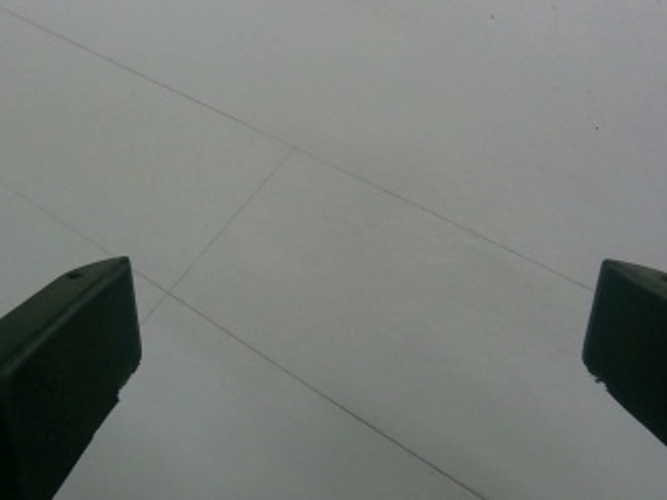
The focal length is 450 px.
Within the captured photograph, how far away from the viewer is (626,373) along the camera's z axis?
8.5 centimetres

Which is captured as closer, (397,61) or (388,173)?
(388,173)

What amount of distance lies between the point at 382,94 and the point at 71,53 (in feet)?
0.605

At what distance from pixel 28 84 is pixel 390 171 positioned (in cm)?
21.0

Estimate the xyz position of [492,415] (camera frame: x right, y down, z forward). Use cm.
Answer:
(5.7, 5.9, 16.4)

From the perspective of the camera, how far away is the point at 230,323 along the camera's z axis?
18.0 cm

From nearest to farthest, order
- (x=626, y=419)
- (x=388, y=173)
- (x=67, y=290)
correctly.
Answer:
(x=67, y=290)
(x=626, y=419)
(x=388, y=173)

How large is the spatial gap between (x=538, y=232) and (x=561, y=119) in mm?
72

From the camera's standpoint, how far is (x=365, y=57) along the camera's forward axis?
0.840 ft

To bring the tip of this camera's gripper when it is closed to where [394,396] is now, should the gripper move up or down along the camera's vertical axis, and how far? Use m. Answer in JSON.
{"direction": "down", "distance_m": 0.047}

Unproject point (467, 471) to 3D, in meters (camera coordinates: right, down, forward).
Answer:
(0.046, 0.075, 0.155)

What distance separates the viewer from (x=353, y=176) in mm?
215

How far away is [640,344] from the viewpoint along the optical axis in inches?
3.18

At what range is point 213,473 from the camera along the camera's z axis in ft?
0.506

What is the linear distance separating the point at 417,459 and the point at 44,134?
0.770 feet

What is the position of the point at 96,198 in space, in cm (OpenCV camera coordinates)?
(-11.1, -2.4, 20.9)

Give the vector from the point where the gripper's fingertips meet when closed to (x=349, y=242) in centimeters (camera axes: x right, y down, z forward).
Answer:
(0.2, -1.0, 8.5)

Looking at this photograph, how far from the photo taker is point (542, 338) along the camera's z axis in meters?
0.177

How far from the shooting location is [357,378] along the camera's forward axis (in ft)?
0.557

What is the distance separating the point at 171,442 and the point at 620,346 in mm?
142

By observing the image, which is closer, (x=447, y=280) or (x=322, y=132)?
(x=447, y=280)

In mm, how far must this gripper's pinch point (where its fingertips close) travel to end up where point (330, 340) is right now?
71

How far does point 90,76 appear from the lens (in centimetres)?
25.1

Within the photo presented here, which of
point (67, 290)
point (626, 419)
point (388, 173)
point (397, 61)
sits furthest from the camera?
point (397, 61)

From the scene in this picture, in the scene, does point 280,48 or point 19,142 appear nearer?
point 19,142

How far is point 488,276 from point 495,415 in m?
0.056

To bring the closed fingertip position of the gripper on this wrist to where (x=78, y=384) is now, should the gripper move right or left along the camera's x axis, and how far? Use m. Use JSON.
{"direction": "left", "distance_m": 0.044}
